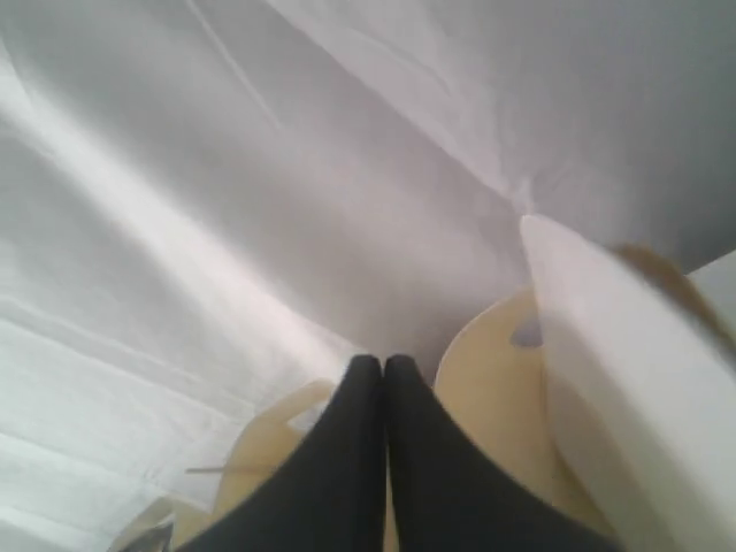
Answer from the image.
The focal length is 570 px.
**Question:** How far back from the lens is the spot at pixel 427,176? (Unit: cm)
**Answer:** The spot at pixel 427,176 sits about 46.9 centimeters away.

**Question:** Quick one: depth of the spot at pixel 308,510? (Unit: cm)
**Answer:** Close to 6.6 centimeters.

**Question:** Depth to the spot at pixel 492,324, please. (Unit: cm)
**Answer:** 40.5 centimeters or so.

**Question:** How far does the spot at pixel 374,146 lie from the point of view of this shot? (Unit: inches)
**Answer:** Estimated at 17.9 inches.

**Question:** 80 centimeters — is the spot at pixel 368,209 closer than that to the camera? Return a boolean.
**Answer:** true

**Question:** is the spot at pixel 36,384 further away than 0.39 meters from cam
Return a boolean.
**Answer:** true

